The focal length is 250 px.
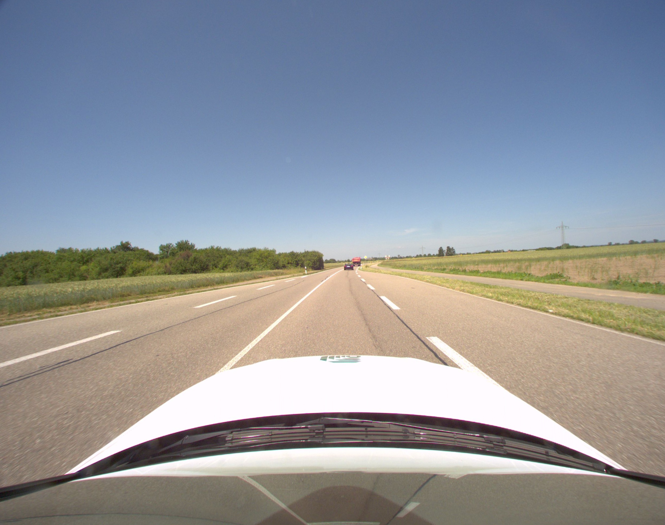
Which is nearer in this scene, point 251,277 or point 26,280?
point 251,277

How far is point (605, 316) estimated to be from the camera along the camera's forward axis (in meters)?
6.47

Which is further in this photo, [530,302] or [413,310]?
[530,302]

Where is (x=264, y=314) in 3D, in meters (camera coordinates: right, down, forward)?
(-2.16, 1.59, 7.44)

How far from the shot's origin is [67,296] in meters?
15.6

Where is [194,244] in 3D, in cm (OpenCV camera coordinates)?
(-4146, -465, 7236)

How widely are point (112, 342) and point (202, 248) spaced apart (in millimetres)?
68702

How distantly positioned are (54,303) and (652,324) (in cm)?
2562

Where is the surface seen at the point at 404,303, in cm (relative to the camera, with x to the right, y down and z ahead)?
(242, 152, 893)

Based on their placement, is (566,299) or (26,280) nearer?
(566,299)

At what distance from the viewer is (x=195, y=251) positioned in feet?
211

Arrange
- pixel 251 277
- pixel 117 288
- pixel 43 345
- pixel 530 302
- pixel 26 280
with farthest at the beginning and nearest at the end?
pixel 26 280
pixel 251 277
pixel 117 288
pixel 530 302
pixel 43 345

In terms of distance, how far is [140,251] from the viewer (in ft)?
238

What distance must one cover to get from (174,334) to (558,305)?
37.4 ft

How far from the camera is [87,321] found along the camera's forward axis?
6987 mm

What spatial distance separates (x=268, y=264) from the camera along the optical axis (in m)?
55.2

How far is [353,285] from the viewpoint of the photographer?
15960mm

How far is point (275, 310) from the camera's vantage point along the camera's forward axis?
8.13 meters

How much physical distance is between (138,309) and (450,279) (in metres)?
18.1

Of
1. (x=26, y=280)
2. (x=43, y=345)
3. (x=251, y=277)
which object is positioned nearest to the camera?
(x=43, y=345)

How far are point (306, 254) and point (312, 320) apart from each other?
66.7 metres

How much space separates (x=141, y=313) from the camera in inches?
315

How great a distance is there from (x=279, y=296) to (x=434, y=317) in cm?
702
